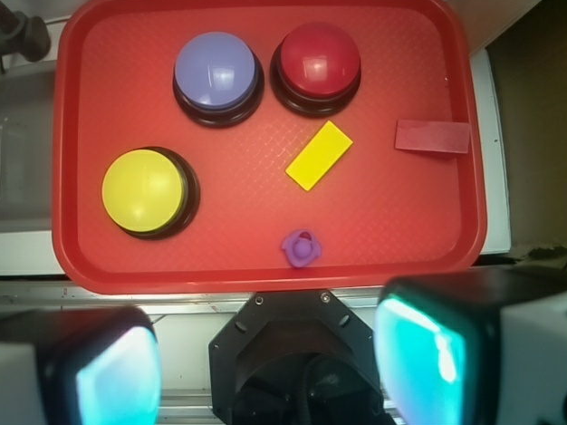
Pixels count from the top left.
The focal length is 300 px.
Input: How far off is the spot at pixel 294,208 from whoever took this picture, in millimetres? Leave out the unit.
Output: 291
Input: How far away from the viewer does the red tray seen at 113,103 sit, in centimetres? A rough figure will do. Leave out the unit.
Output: 28
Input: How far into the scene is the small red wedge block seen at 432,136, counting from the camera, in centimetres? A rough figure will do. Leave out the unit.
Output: 29
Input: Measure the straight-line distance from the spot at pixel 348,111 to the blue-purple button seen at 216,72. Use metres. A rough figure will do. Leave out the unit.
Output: 0.13
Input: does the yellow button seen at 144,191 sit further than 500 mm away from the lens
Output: no
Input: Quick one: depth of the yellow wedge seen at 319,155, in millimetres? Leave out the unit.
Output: 280
